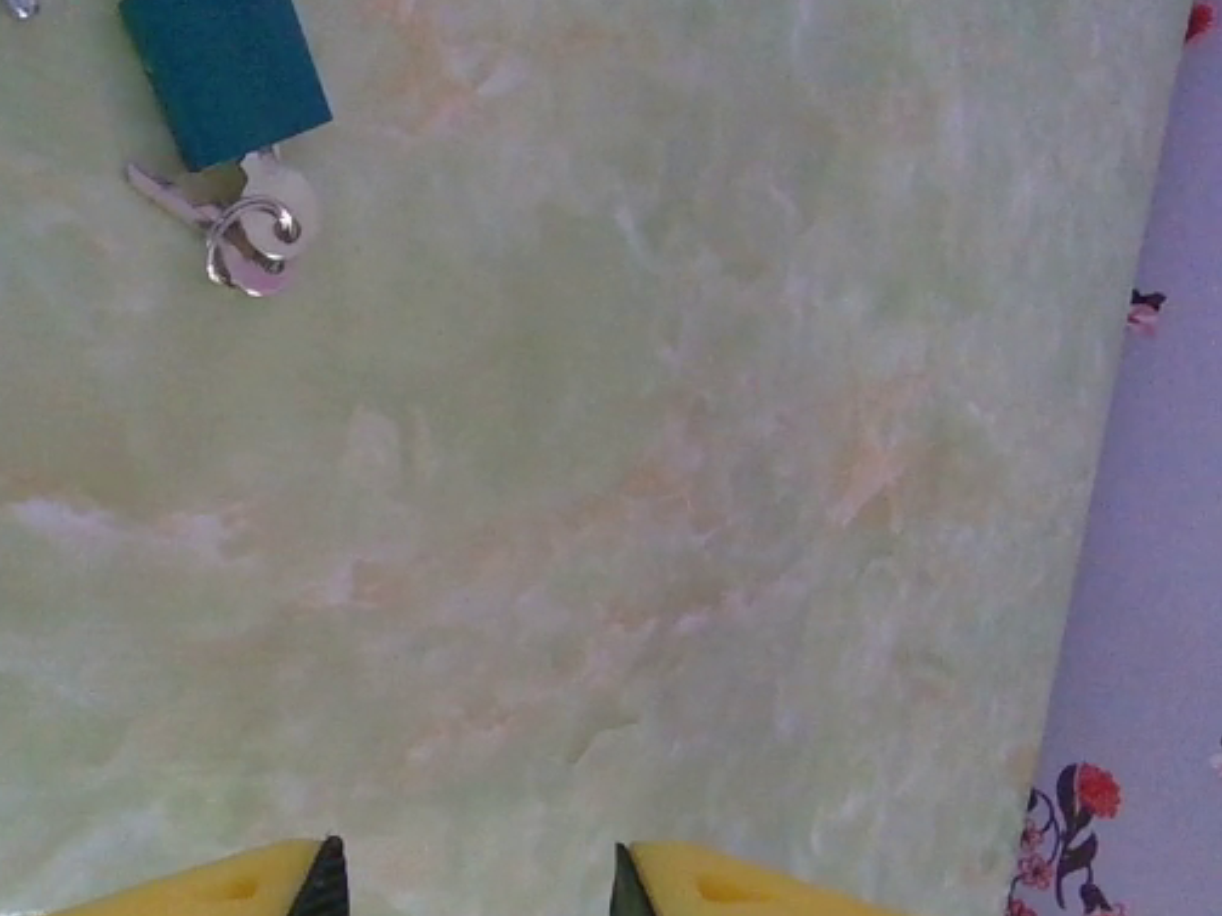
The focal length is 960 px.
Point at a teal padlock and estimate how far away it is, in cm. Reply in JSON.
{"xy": [217, 37], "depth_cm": 13.7}
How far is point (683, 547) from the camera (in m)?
0.258
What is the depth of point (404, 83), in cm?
17.2
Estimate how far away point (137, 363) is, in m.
0.147
